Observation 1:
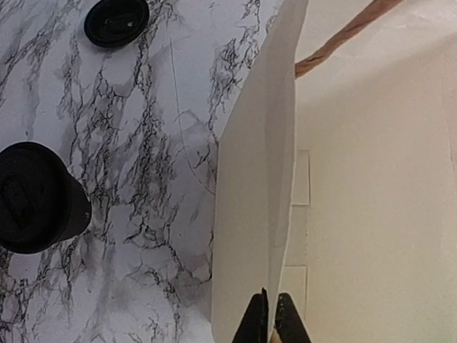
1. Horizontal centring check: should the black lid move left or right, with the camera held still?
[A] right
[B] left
A
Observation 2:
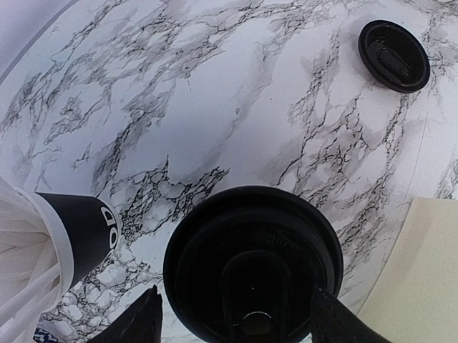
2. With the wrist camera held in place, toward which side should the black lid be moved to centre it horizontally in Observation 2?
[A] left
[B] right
A
